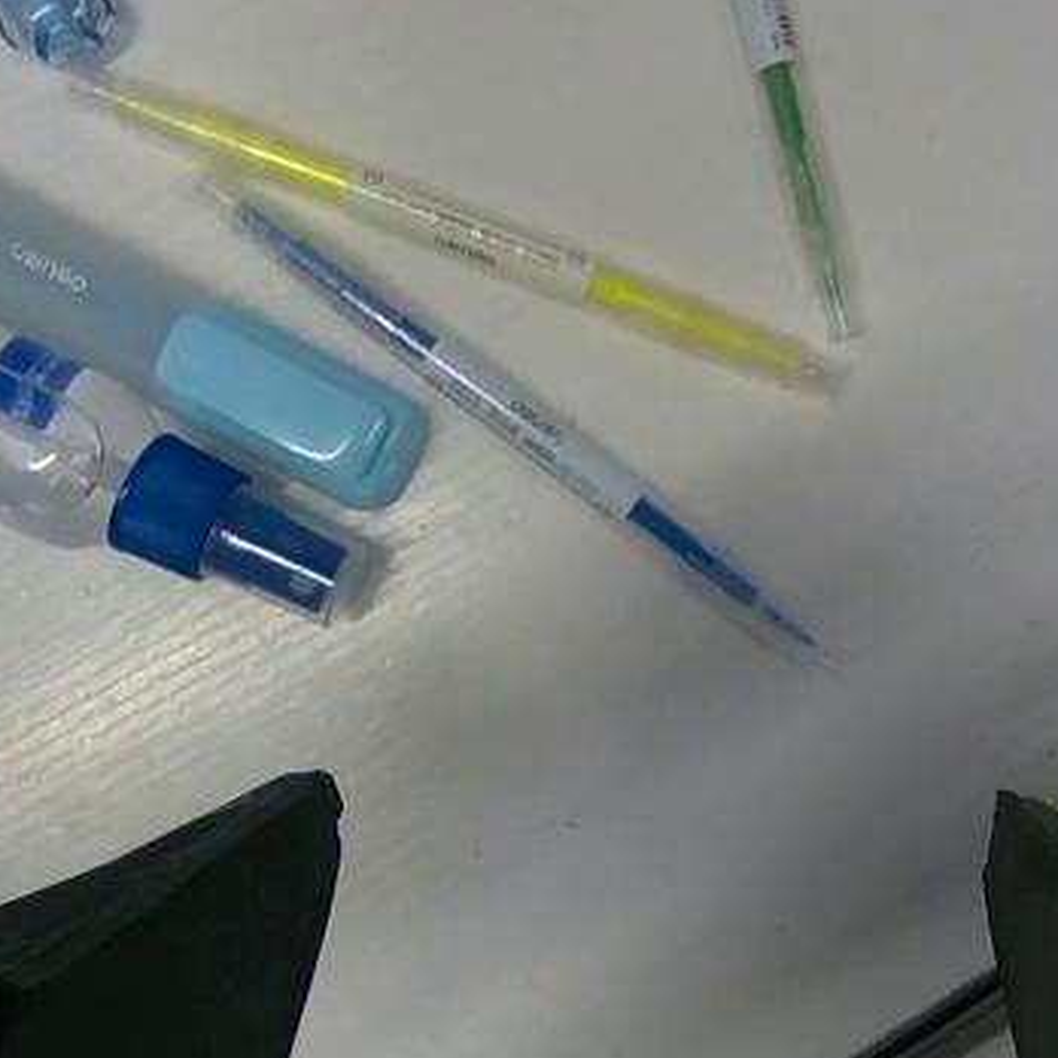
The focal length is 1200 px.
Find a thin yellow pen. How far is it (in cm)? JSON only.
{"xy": [393, 205], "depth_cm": 22.7}
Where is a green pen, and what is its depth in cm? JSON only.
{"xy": [767, 22], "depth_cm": 23.1}
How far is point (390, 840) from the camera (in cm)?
24.0
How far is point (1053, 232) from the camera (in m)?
0.245
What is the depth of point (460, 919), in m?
0.244
